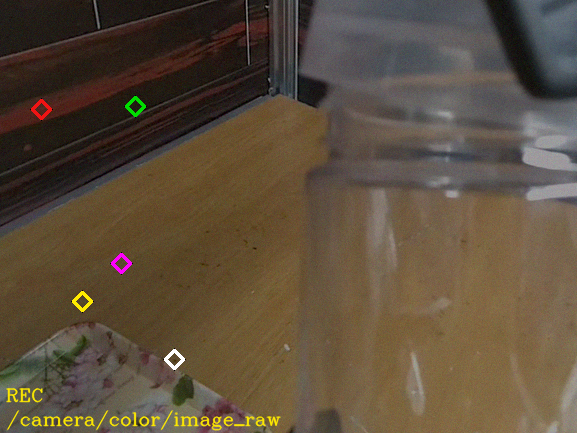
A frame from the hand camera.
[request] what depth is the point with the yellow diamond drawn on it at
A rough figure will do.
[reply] The point with the yellow diamond drawn on it sits about 21 inches away.
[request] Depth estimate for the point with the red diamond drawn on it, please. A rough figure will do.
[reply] Roughly 24 inches.
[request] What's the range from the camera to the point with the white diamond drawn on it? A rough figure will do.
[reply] Roughly 19 inches from the viewpoint.
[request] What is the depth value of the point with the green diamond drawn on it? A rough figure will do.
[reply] 27 inches.
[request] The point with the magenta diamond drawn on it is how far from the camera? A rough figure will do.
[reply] The depth is 23 inches.
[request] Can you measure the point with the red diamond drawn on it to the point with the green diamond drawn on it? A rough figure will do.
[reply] That's roughly 4 inches.
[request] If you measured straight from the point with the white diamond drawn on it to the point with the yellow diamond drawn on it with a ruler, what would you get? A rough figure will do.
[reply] 4 inches
